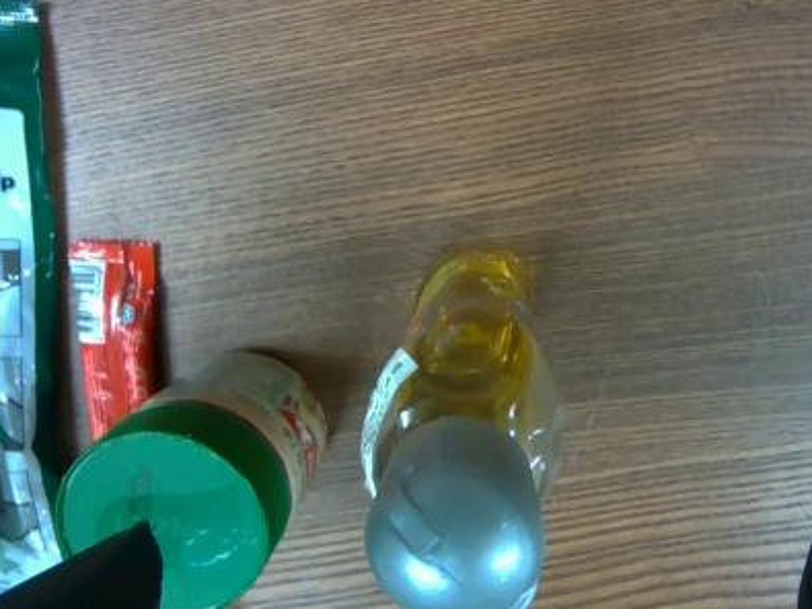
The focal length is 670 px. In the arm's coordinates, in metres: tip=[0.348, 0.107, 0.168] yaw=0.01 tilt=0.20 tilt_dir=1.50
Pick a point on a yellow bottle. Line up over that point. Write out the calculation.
Yellow bottle: pixel (469, 398)
Going straight down, the gripper lands at: (478, 515)
Gap right in the image ≈ -0.002 m
Gap up in the image ≈ 0.009 m
Image right, in the arm's axes = (cos(yaw), sin(yaw)) = (cos(0.01), sin(0.01)) = (1.000, 0.010)
Image up, in the arm's axes = (-sin(yaw), cos(yaw)) = (-0.010, 1.000)
Move = gap right × image right + gap up × image up = -0.002 × (1.000, 0.010) + 0.009 × (-0.010, 1.000) = (-0.002, 0.009) m
Target = tip + move = (0.348, 0.107) + (-0.002, 0.009) = (0.346, 0.116) m
Length of the move = √((-0.002)² + 0.009²) = 0.009 m
Lined up to begin with (within 0.02 m)? 0.009 < 0.02, so yes
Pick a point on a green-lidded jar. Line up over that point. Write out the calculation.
Green-lidded jar: pixel (181, 509)
Going straight down, the gripper lands at: (478, 515)
Gap right in the image ≈ -0.089 m
Gap up in the image ≈ -0.046 m
Image right, in the arm's axes = (cos(yaw), sin(yaw)) = (cos(0.01), sin(0.01)) = (1.000, 0.010)
Image up, in the arm's axes = (-sin(yaw), cos(yaw)) = (-0.010, 1.000)
Move = gap right × image right + gap up × image up = -0.089 × (1.000, 0.010) + (-0.046) × (-0.010, 1.000) = (-0.089, -0.047) m
Target = tip + move = (0.348, 0.107) + (-0.089, -0.047) = (0.259, 0.060) m
Length of the move = √((-0.089)² + (-0.047)²) = 0.101 m
Lined up to begin with (within 0.02 m)? 0.101 ≥ 0.02, so no
